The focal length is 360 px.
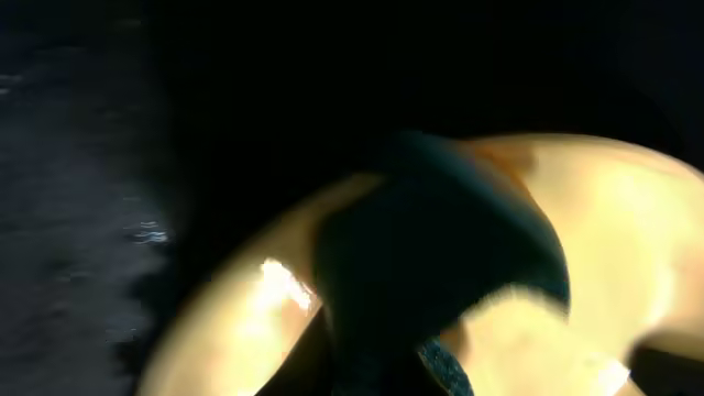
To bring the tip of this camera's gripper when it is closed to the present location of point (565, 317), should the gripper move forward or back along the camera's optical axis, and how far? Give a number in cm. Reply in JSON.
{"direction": "forward", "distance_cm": 3.3}

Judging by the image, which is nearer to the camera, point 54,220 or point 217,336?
point 54,220

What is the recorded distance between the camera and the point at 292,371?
61mm

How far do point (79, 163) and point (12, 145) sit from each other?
12mm

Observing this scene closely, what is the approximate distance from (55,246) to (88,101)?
0.123 feet

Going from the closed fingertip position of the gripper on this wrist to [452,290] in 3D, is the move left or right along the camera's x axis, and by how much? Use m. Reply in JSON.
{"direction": "right", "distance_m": 0.022}

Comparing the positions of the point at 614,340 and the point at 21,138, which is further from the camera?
the point at 614,340

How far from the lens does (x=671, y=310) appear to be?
0.437 feet

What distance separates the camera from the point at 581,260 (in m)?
0.12

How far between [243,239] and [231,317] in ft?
0.08

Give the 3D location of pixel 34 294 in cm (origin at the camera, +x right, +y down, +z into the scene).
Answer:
(-8.0, 2.4, 8.8)

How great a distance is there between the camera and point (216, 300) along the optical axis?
3.84 inches

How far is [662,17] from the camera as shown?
8.6 centimetres

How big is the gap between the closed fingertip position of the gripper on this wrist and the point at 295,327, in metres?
0.02

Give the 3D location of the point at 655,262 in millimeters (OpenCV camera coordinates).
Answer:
(104, 22, 122)

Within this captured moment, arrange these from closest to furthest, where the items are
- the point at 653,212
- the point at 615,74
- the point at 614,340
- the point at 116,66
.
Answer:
the point at 116,66 → the point at 615,74 → the point at 653,212 → the point at 614,340

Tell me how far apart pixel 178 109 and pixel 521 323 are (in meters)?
0.12

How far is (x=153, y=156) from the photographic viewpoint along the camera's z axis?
79 mm

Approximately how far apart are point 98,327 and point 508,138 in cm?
12.1

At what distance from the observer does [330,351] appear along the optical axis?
72 mm

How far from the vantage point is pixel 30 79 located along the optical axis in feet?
0.23

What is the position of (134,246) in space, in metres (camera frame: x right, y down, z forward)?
(-0.054, 0.012, 0.088)

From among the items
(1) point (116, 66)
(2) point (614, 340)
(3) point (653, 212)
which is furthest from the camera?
(2) point (614, 340)

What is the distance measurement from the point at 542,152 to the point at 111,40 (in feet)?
0.34

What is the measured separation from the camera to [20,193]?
0.08 meters

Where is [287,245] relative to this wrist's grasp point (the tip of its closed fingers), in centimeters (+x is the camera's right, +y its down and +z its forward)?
(-1.6, -2.2, -0.5)
